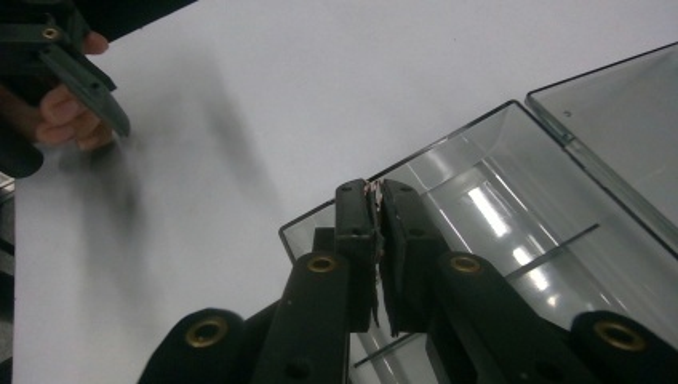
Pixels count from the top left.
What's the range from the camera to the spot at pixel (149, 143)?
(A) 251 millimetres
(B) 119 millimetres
(A) 251 millimetres

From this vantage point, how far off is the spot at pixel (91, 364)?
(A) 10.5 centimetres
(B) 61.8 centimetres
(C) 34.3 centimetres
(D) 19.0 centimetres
(D) 19.0 centimetres

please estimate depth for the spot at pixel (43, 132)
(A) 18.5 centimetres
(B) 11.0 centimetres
(A) 18.5 centimetres

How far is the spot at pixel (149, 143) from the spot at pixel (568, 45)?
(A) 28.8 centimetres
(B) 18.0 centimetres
(A) 28.8 centimetres

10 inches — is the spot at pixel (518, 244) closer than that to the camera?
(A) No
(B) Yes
(B) Yes

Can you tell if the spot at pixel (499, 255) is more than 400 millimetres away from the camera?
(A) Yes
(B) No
(B) No

